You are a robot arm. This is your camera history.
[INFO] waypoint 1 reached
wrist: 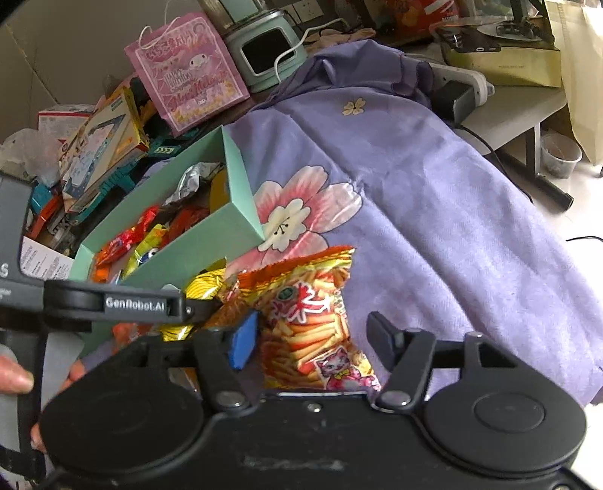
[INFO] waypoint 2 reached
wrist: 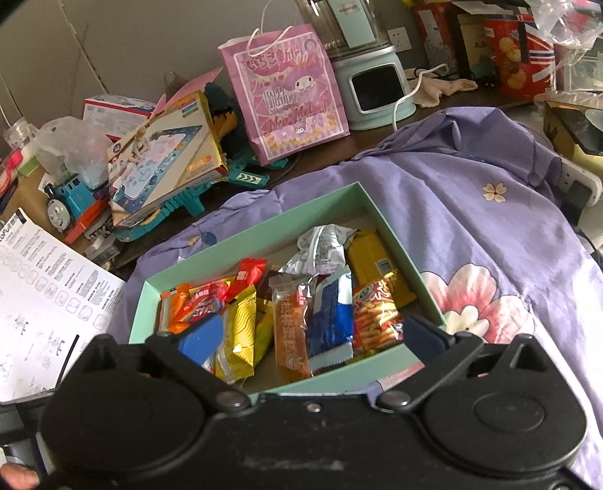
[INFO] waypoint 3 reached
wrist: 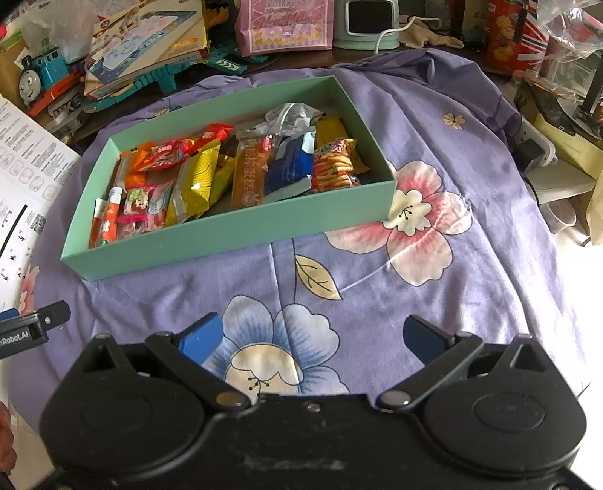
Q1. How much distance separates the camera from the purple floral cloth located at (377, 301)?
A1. 24.4 cm

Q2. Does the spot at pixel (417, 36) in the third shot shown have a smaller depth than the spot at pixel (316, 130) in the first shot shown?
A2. No

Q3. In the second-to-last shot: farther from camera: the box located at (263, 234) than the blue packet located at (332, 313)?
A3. Yes

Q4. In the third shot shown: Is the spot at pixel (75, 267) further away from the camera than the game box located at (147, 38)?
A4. No

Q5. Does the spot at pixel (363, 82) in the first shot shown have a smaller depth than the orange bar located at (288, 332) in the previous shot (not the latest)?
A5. No

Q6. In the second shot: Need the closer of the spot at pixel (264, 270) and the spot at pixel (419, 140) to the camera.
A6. The spot at pixel (264, 270)

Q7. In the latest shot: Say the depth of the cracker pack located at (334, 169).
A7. 25.6 cm

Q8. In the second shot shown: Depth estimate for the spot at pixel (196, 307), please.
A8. 37.4 cm

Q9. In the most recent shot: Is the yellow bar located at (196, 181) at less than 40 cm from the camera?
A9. Yes

